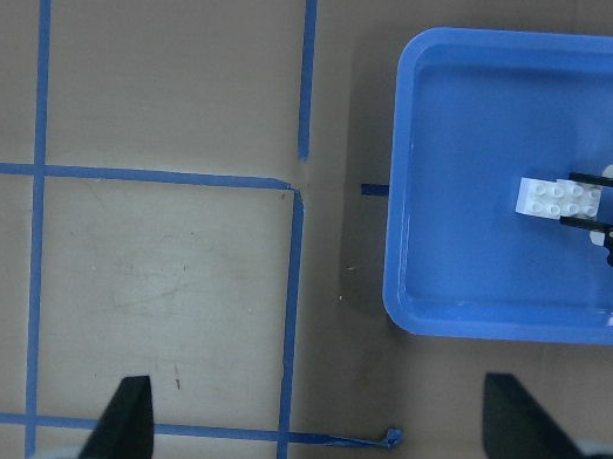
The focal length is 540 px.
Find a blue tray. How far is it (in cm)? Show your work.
Position in the image: (498, 107)
Edge pixels: (516, 338), (530, 33)
Span in the image = sqrt((530 - 516)^2 + (338 - 33)^2) = 305 px
Real span: about 26.4 cm
Distance = focal length * real span / span in the image = 540 * 26.4 / 305 = 46.7 cm
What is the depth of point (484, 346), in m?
0.509
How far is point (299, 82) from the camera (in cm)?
49.6
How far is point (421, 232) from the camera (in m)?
0.501
